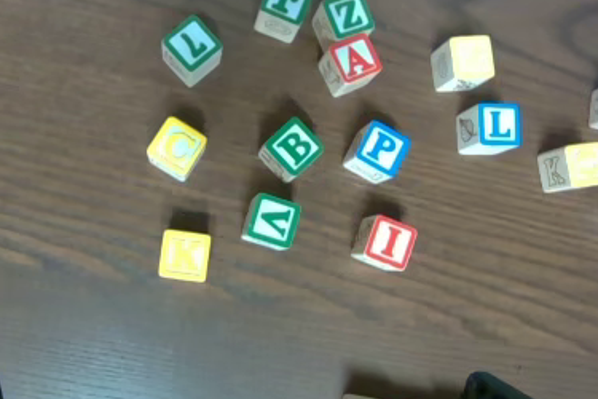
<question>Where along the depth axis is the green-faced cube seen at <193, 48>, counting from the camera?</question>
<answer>~13.5 in.</answer>
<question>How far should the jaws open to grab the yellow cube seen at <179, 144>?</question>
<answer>~1.3 in.</answer>
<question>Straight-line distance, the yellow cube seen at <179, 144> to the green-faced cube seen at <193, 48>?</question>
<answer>~2.6 in.</answer>
